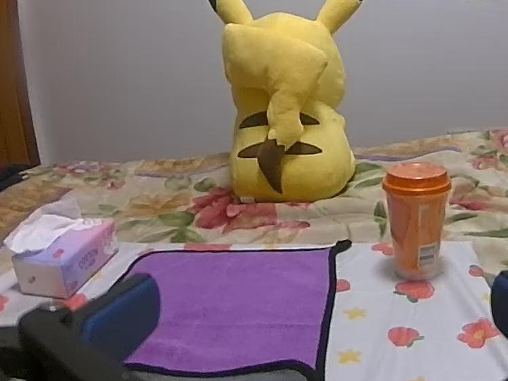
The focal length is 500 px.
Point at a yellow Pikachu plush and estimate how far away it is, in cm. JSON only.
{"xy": [282, 61], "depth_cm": 85.2}
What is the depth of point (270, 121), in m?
0.871
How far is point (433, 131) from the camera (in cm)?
191.6
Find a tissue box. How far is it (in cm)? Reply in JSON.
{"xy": [55, 272], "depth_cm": 56.0}
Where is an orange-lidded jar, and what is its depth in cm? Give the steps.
Pixel: (418, 186)
Opposite edges: (416, 162), (416, 278)
Size in the image = 278 - 162 = 116 px
Physical size ≈ 14.1 cm
Distance = focal length × physical size / size in the image = 500 × 14.1 / 116 = 60.8 cm
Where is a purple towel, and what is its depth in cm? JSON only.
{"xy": [232, 308], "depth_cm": 54.7}
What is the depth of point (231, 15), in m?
1.004
